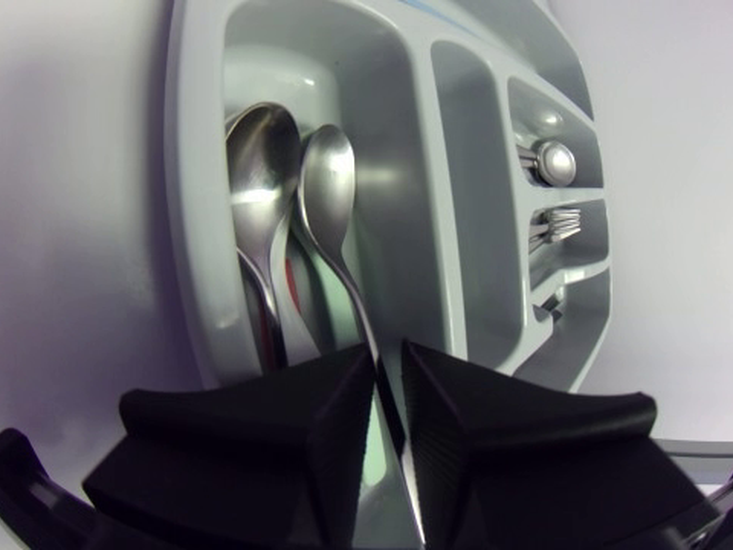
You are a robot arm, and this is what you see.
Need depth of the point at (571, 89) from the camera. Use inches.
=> 10.3 in.
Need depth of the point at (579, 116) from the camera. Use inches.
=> 8.1 in.
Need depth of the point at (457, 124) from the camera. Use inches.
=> 5.1 in.
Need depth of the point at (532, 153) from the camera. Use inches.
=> 9.7 in.
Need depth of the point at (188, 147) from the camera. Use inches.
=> 2.3 in.
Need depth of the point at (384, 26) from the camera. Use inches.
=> 3.3 in.
